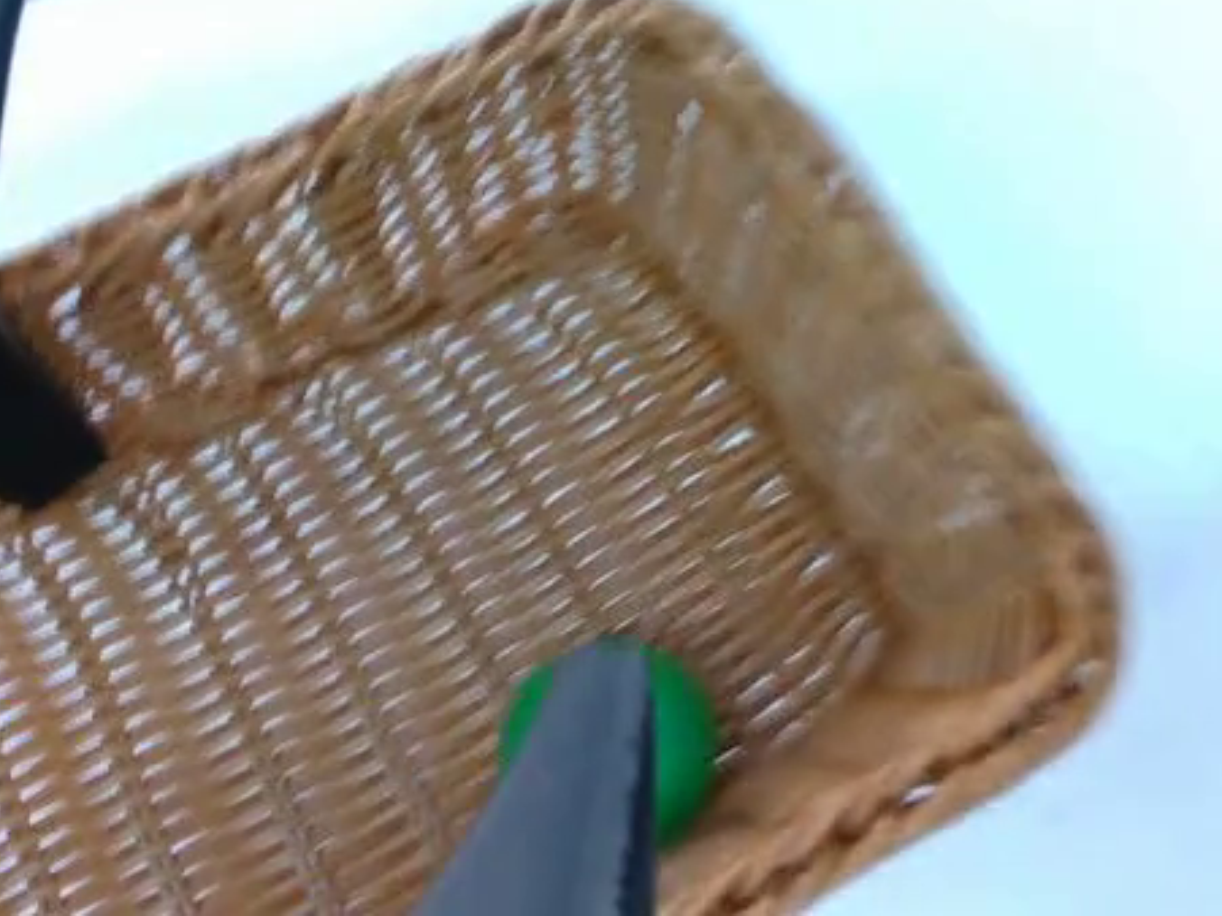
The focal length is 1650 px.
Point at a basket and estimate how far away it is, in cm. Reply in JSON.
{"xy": [540, 353], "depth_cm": 59.7}
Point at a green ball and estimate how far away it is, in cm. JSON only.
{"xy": [684, 719], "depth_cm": 47.1}
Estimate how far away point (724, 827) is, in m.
0.442
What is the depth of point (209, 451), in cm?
58.3
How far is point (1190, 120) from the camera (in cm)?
63.3
